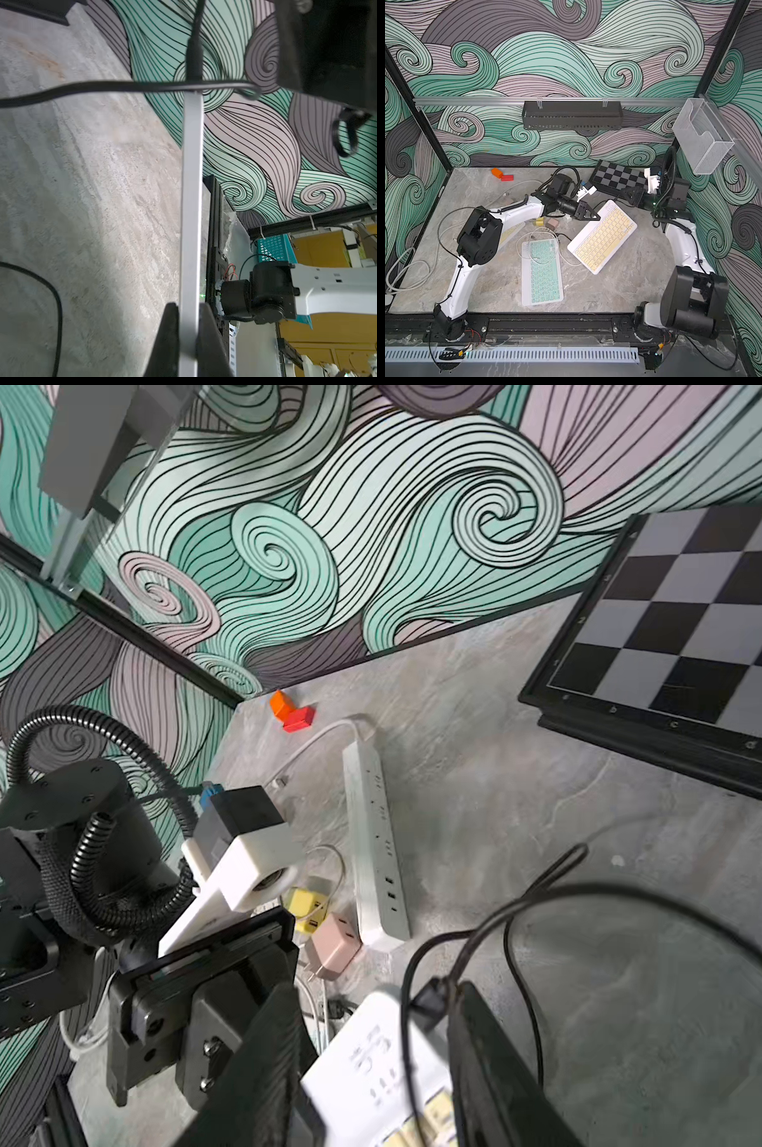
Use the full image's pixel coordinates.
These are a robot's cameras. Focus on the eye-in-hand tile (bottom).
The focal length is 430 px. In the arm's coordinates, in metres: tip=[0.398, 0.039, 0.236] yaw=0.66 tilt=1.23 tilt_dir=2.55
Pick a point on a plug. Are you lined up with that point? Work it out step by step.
Plug: at (429, 997)
Where the gripper would land if lowered straight down: (657, 1068)
Offset right in the image: about -0.028 m
Offset up in the image: about 0.013 m
Image right, in the arm's axes = (cos(yaw), sin(yaw)) = (cos(0.66), sin(0.66)) = (0.790, 0.613)
Image up, in the arm's axes = (-sin(yaw), cos(yaw)) = (-0.613, 0.790)
Move = offset right * image right + offset up * image up = -0.028 * (0.790, 0.613) + 0.013 * (-0.613, 0.790) = (-0.030, -0.007) m
Goal = tip + move = (0.398, 0.039) + (-0.030, -0.007) = (0.368, 0.032) m
Distance to move = sqrt((-0.030)^2 + (-0.007)^2) = 0.031 m
Lined up (within 0.02 m)? 0.031 >= 0.02, so no
